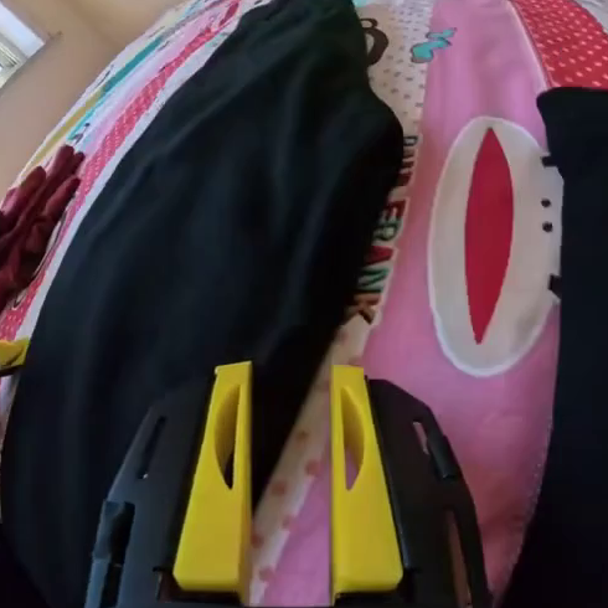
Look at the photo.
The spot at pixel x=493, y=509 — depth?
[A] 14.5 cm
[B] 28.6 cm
A
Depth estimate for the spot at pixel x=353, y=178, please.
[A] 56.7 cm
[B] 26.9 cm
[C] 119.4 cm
B
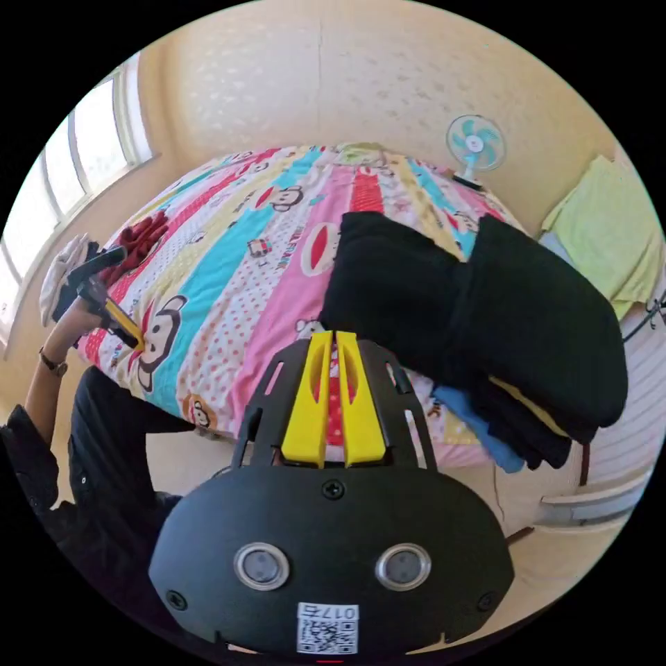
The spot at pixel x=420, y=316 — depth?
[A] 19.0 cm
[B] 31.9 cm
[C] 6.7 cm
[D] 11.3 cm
B
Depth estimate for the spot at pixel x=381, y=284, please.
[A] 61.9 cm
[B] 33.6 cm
B
